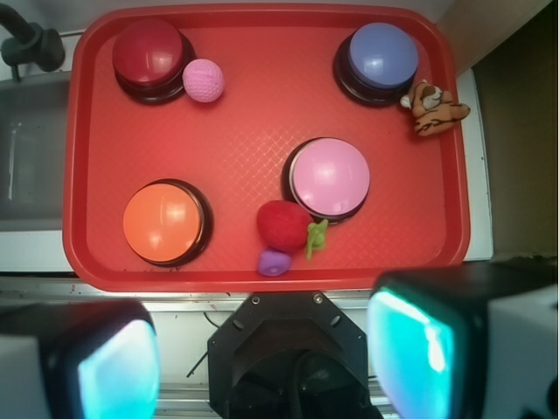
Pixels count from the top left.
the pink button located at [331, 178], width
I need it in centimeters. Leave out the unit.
7.6
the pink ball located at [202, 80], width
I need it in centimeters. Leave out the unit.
3.8
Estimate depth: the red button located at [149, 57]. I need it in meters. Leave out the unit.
0.266
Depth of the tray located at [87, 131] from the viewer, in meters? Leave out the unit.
0.290
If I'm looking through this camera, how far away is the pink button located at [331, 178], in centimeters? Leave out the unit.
26.1
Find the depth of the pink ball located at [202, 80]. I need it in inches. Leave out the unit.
10.3
